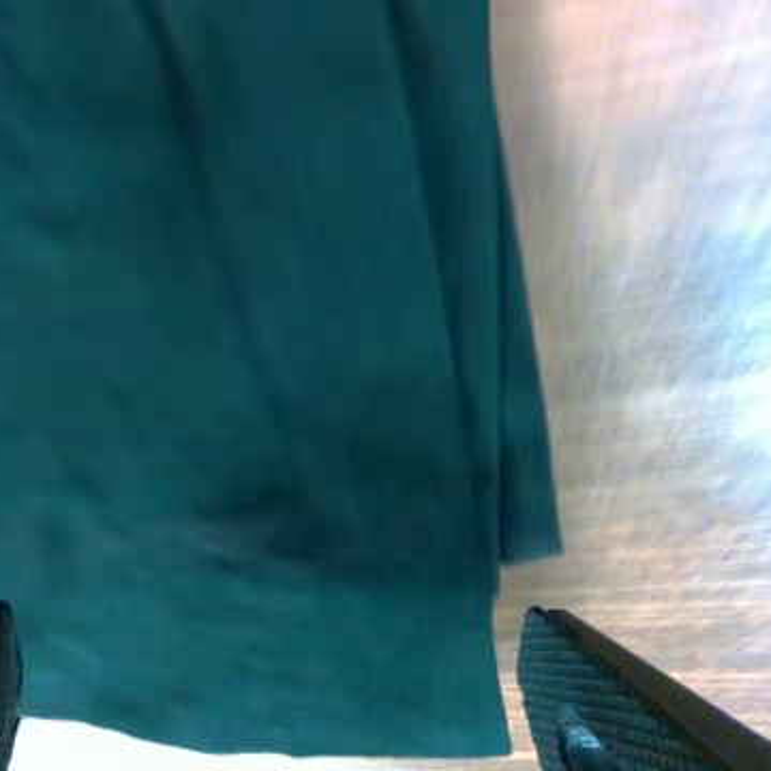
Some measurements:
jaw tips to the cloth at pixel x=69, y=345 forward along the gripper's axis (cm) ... 4.4
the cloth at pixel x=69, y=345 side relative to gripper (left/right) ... left
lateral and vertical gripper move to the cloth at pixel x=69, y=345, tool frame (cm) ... 3.9 to the left, then 2.5 up
